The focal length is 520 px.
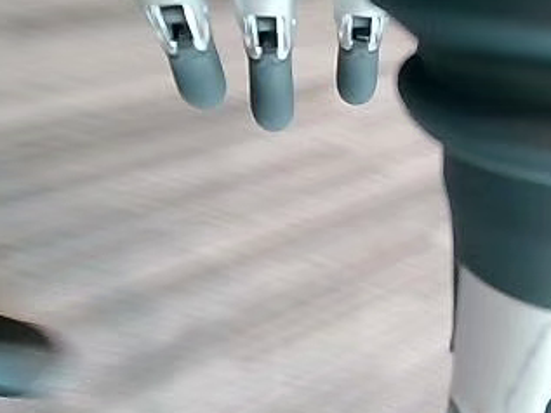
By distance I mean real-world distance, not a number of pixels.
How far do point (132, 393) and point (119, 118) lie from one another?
28.3cm

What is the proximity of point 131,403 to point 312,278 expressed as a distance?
0.763ft

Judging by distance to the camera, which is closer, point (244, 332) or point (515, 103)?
point (515, 103)

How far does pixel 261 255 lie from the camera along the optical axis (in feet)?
2.016

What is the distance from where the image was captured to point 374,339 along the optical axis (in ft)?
2.159

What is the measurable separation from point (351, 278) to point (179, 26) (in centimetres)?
51.1

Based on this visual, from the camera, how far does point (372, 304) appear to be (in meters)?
0.658

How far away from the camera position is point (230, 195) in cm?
60.5

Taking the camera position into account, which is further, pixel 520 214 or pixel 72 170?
pixel 72 170

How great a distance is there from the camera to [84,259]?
0.558m

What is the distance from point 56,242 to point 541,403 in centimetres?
53.0

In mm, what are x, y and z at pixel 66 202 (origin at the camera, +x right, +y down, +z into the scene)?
(-202, -4, 556)

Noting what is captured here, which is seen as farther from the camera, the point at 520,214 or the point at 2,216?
the point at 2,216

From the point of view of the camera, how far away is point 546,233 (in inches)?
4.14

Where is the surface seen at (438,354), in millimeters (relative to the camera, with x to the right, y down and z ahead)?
(222, 203, 688)

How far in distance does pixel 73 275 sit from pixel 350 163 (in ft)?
1.079

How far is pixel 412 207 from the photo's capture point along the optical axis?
2.227 ft

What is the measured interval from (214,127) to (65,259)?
0.202 meters

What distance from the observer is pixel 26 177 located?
0.546 meters

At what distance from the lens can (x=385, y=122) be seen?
0.667m

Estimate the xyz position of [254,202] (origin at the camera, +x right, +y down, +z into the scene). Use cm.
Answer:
(-2.3, -0.5, 61.4)
